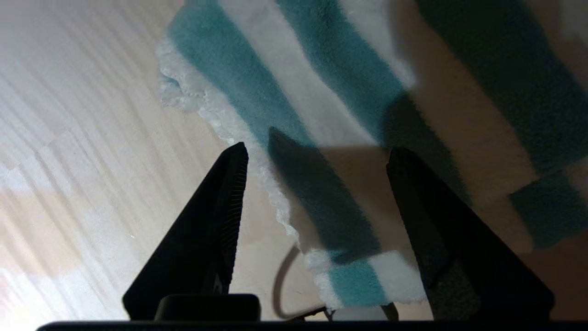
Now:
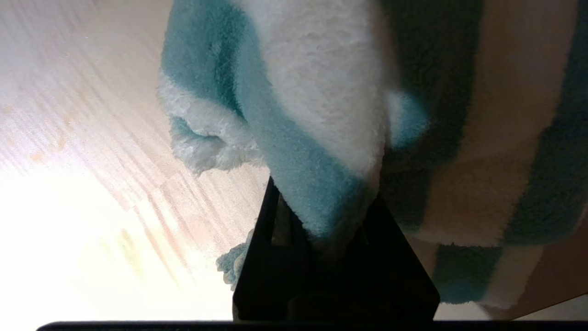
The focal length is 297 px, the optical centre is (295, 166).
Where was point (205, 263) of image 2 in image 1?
[103, 227]
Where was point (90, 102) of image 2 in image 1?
out of view
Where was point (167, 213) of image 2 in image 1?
[59, 173]
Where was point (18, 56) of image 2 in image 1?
out of view
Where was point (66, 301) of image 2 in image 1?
out of view
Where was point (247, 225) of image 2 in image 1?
[145, 190]
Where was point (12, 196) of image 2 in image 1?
out of view
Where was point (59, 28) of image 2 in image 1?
out of view
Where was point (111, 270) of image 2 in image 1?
out of view
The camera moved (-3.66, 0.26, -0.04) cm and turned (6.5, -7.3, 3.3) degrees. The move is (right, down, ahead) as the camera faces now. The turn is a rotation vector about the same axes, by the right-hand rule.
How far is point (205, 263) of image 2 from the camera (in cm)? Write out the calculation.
In image 1: (103, 227)
Lens distortion: small
Without the rotation = (103, 227) rotated by (-6.5, 7.3, -3.3) degrees = (152, 267)
Shift in x = 152 - 205 = -53 px
Pixels from centre = 152 - 295 = -143 px
Depth = (focal length * move right - pixels from centre * move ahead) / shift = (297 * (-3.66) - (-143) * (-0.04)) / (-53) = (-1087.02 - 5.72) / (-53) = -1092.74 / (-53) = 20.6 cm
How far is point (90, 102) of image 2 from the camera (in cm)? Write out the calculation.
In image 1: out of view, so can't triangulate
Depth: about 19.7 cm
